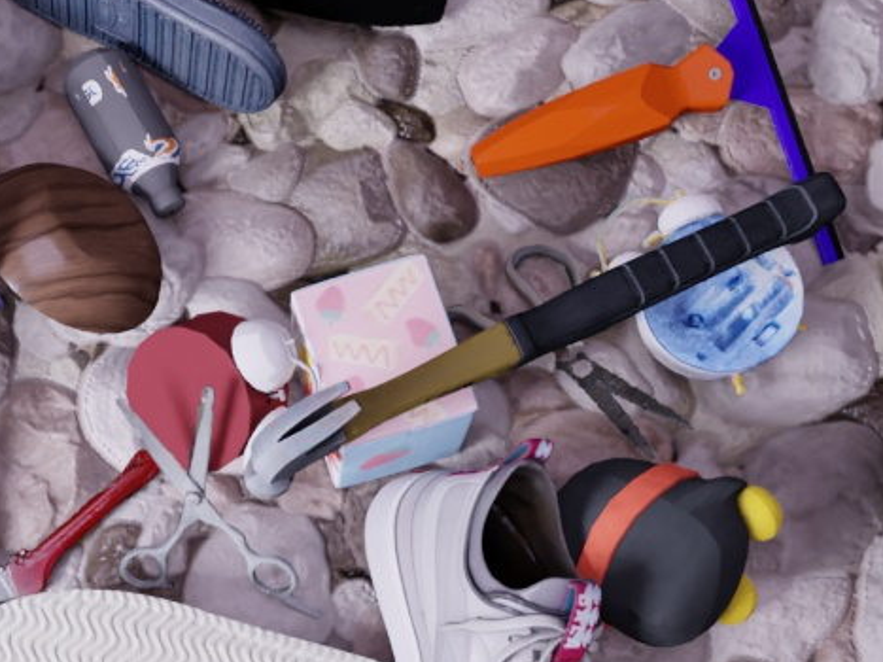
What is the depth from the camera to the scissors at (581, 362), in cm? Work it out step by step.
Edges: (450, 307), (655, 452)
Physical size across the view ~ 14.2 cm
Size in pixels = sqrt((655 - 450)**2 + (452 - 307)**2) = 251 px
Focal length ~ 1730 px
Distance = focal length * physical size / size in pixels = 1730 * 14.2 / 251 = 97.9 cm
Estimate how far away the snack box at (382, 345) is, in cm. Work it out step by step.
Edges: (350, 272), (413, 468)
Physical size across the view ~ 11.4 cm
Size in pixels = sqrt((413 - 350)**2 + (468 - 272)**2) = 206 px
Distance = focal length * physical size / size in pixels = 1730 * 11.4 / 206 = 95.7 cm
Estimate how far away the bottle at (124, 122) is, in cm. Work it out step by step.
Edges: (85, 54), (175, 213)
Physical size across the view ~ 10.9 cm
Size in pixels = sqrt((175 - 85)**2 + (213 - 54)**2) = 183 px
Distance = focal length * physical size / size in pixels = 1730 * 10.9 / 183 = 103.0 cm
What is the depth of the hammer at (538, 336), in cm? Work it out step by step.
Edges: (243, 469), (836, 181)
Physical size across the view ~ 33.1 cm
Size in pixels = sqrt((836 - 243)**2 + (469 - 181)**2) = 659 px
Distance = focal length * physical size / size in pixels = 1730 * 33.1 / 659 = 86.9 cm
